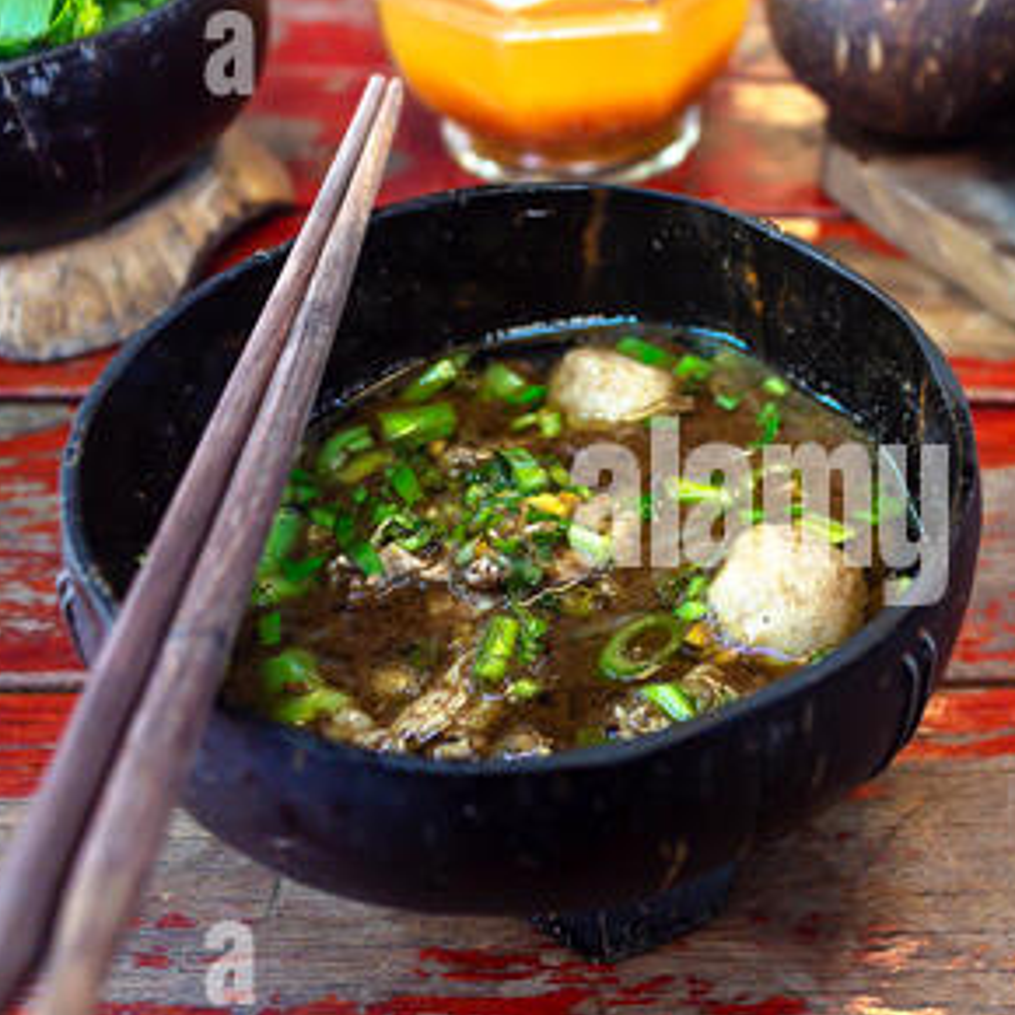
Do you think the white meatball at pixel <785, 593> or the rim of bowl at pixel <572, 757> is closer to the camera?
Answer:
In this photo, of the white meatball at pixel <785, 593> and the rim of bowl at pixel <572, 757>, the one closer to the camera is the rim of bowl.
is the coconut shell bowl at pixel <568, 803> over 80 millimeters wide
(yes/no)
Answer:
yes
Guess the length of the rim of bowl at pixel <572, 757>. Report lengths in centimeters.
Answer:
At its longest, the rim of bowl at pixel <572, 757> measures roughly 12.5 centimeters.
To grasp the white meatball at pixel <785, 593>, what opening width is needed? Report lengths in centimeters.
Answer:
Measured across, the white meatball at pixel <785, 593> comes to 2.4 centimeters.
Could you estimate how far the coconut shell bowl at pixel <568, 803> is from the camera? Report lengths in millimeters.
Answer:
The distance from the camera to the coconut shell bowl at pixel <568, 803> is 318 millimeters.
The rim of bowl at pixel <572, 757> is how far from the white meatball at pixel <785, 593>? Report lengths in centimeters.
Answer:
distance from the white meatball at pixel <785, 593> to the rim of bowl at pixel <572, 757> is roughly 7.7 centimeters
